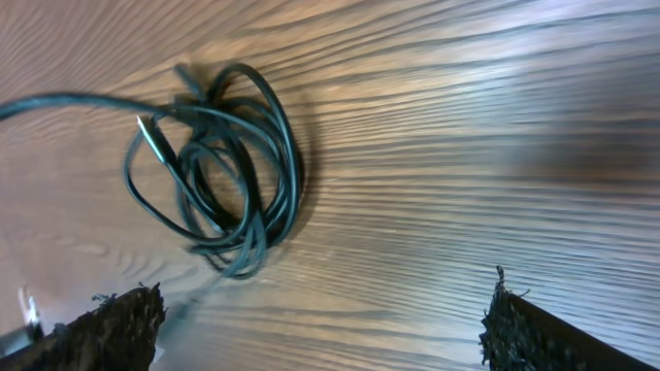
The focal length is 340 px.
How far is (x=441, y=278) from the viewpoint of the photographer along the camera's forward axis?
159 mm

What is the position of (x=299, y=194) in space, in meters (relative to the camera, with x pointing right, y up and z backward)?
(-0.016, -0.006, -0.194)

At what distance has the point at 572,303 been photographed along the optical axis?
0.428 feet

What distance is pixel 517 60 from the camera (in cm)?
12.1

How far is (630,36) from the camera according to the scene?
0.103 metres

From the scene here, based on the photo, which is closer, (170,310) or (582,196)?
(582,196)

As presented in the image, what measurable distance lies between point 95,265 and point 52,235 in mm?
136

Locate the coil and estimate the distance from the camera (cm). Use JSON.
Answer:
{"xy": [222, 170], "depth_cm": 22.9}

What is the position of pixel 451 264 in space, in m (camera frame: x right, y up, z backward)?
(0.058, -0.037, -0.155)

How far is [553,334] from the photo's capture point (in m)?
0.069

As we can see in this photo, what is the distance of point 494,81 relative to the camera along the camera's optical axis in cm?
12.7

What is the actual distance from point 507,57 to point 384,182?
73 millimetres

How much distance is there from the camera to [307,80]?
0.174 metres

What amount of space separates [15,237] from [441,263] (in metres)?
0.794

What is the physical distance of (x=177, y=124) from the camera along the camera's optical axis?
0.246 m

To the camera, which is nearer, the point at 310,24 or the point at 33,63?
the point at 310,24

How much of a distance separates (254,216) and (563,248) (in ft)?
0.507

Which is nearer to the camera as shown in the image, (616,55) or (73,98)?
(616,55)
